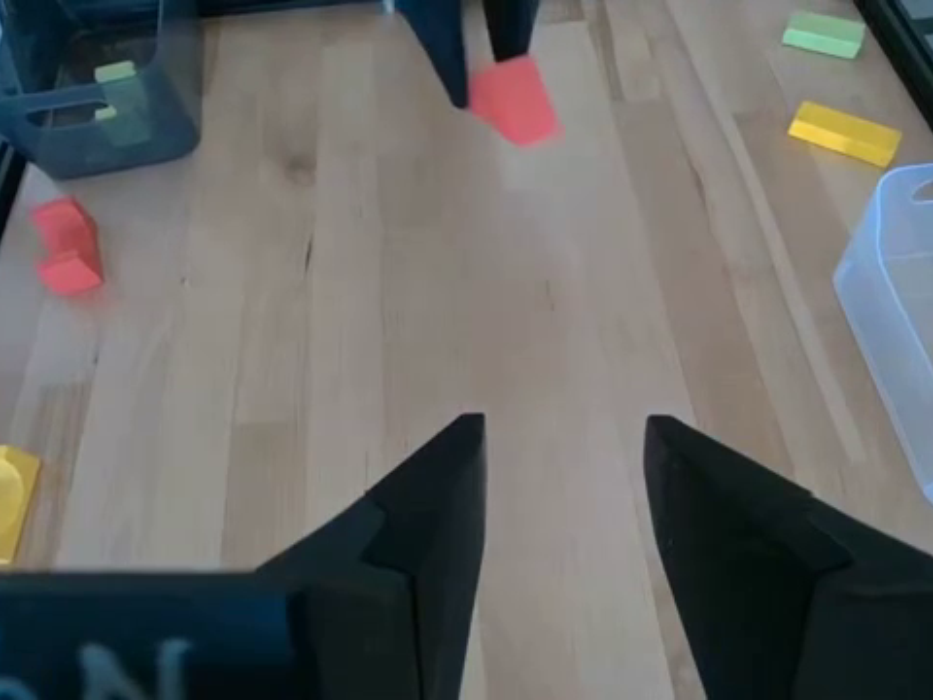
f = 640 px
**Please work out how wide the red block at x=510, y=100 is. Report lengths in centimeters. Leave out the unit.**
3.6

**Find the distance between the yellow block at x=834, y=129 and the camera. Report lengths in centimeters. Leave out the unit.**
47.1

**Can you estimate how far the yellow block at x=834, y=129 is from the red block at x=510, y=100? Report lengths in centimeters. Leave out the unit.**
29.6

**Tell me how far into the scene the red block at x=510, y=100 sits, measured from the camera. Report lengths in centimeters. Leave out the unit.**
31.2

